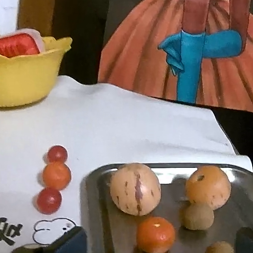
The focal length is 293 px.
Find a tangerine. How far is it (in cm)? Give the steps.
Pixel: (156, 234)
Edge pixels: (136, 233), (175, 238)
Size in pixels = √((175 − 136)² + (238 − 233)²) = 39 px
Physical size ≈ 3.3 cm
Depth = focal length × physical size / size in pixels = 293 × 3.3 / 39 = 24.8 cm
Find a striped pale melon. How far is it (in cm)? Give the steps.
Pixel: (135, 188)
Edge pixels: (135, 163), (135, 216)
Size in pixels = 216 − 163 = 53 px
Physical size ≈ 4.9 cm
Depth = focal length × physical size / size in pixels = 293 × 4.9 / 53 = 27.1 cm
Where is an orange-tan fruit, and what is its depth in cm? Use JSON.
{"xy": [207, 186], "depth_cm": 28.2}
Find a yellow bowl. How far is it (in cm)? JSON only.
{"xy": [13, 76], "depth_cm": 37.3}
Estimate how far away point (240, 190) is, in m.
0.345
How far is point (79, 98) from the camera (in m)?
0.517
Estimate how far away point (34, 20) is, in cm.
51.3
